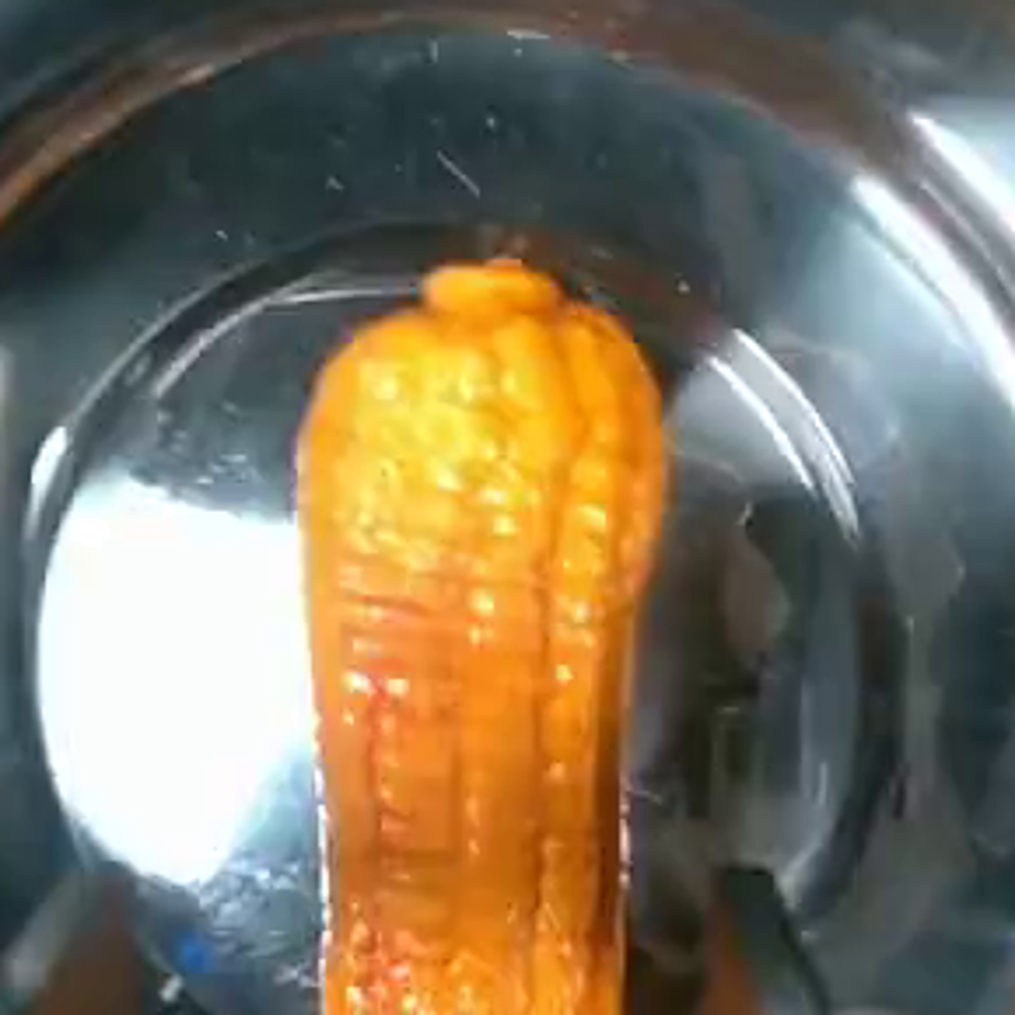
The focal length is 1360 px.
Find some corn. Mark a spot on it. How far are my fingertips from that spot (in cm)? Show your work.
Where the fingertips would meet: at (423, 908), depth ≈ 15.6 cm
Corn: at (477, 743), depth ≈ 14.8 cm
Ahead = object depth − fingertip depth = 14.8 − 15.6 = -0.8 cm
Right of the fingertips ≈ 0.6 cm
Down from the fingertips ≈ -2.1 cm
Straight-line distance = √(ahead² + right² + down²) = √((-0.8)² + 0.6² + (-2.1)²) = 2.3 cm
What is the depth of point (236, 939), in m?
0.20
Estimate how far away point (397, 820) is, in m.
0.15
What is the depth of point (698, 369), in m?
0.19
